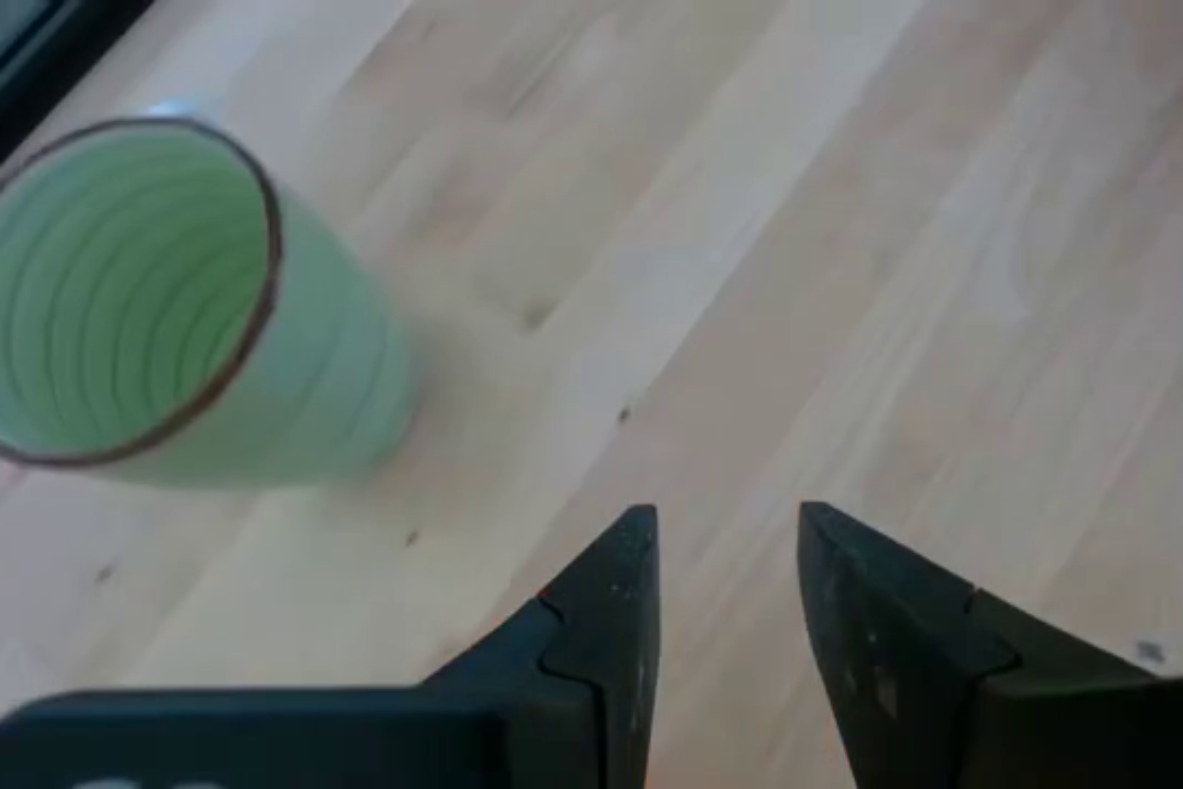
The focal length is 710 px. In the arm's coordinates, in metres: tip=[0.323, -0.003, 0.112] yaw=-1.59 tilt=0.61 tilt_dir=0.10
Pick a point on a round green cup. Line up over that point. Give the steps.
Round green cup: pixel (180, 347)
Spot straight below the gripper: (720, 557)
Gap right in the picture ~ -0.170 m
Gap up in the picture ~ 0.064 m
Picture right, in the arm's axes = (cos(yaw), sin(yaw)) = (cos(-1.59), sin(-1.59)) = (-0.019, -1.000)
Picture up, in the arm's axes = (-sin(yaw), cos(yaw)) = (1.000, -0.019)
Move = gap right * picture right + gap up * picture up = -0.170 * (-0.019, -1.000) + 0.064 * (1.000, -0.019) = (0.067, 0.169) m
Target = tip + move = (0.323, -0.003) + (0.067, 0.169) = (0.390, 0.166) m
Distance to move = sqrt(0.067**2 + 0.169**2) = 0.182 m
Lined up before the move (within 0.02 m)? 0.182 >= 0.02, so no
